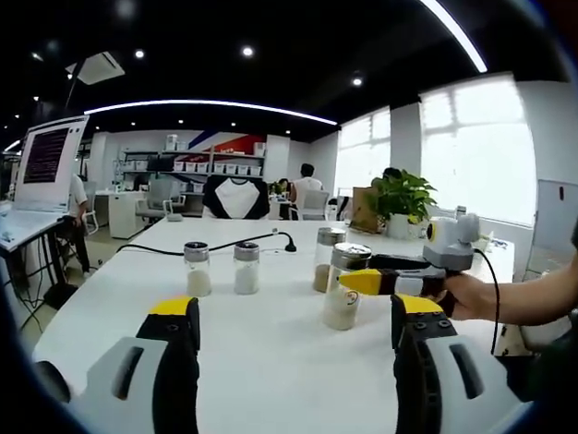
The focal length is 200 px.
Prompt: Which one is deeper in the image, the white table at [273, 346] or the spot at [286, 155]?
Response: the spot at [286, 155]

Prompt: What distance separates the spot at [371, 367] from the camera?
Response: about 6.3 inches

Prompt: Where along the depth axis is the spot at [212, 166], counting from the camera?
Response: about 179.7 inches

